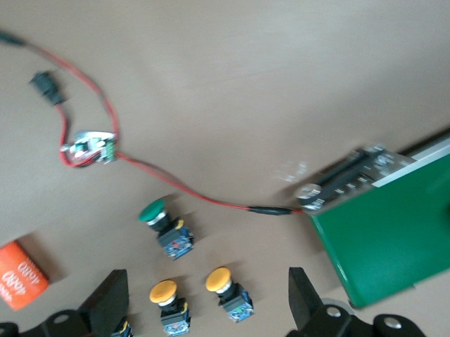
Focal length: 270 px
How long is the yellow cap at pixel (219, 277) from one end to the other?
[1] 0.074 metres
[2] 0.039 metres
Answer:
[2] 0.039 metres
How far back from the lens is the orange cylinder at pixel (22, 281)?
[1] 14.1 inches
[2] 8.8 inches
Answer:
[1] 14.1 inches
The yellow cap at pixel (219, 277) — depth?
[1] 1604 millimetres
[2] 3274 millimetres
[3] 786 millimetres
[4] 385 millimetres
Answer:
[4] 385 millimetres
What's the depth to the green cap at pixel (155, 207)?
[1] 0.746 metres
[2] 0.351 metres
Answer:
[2] 0.351 metres
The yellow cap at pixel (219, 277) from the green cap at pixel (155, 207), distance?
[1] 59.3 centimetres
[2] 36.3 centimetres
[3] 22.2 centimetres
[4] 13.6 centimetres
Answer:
[4] 13.6 centimetres
